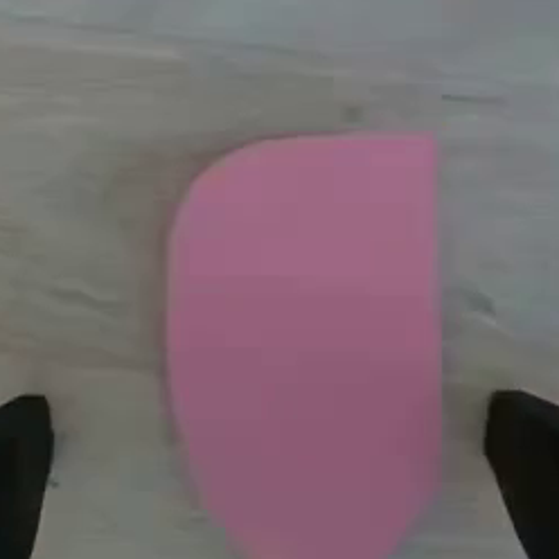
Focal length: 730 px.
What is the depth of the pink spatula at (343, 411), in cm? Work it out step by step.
Real span ≈ 3.4 cm
Edges: (172, 411), (440, 411)
Span in pixels = 440 - 172 = 268 px
Distance from the camera = focal length · real span / span in pixels = 730 · 3.4 / 268 = 9.3 cm
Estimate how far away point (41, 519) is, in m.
0.094
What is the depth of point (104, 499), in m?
0.094
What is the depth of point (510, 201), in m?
0.087
